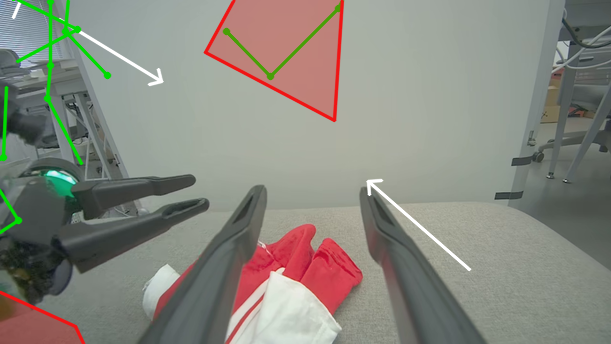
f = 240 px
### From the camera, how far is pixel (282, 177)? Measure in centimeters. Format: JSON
{"result_cm": 68.9}

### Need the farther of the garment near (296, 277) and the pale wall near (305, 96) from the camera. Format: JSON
{"result": "pale wall"}

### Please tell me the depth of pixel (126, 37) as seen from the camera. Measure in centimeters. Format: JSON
{"result_cm": 61.0}

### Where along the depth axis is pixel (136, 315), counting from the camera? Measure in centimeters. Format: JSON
{"result_cm": 27.5}

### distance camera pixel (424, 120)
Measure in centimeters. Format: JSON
{"result_cm": 55.3}

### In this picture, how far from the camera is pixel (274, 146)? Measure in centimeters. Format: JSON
{"result_cm": 65.6}

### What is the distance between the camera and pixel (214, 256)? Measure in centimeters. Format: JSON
{"result_cm": 7.2}

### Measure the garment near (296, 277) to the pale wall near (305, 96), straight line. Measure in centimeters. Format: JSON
{"result_cm": 45.1}

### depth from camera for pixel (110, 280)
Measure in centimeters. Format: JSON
{"result_cm": 33.5}

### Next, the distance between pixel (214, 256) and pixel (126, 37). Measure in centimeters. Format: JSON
{"result_cm": 80.8}

